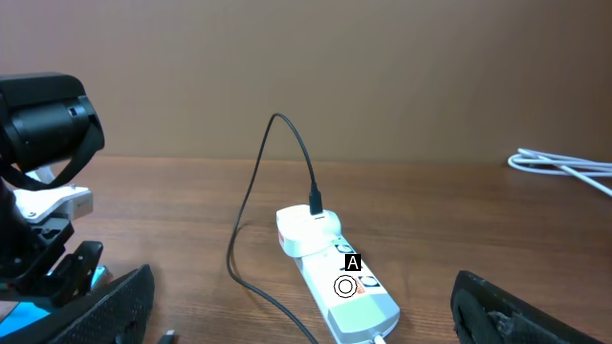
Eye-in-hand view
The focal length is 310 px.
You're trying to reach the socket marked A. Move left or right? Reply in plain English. The socket marked A lies to the gripper's right.
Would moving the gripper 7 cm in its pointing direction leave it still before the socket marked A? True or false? true
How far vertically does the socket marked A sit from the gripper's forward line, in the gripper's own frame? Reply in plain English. In the tool frame, the up-or-down offset from the tool line to the socket marked A is 15.6 cm down.
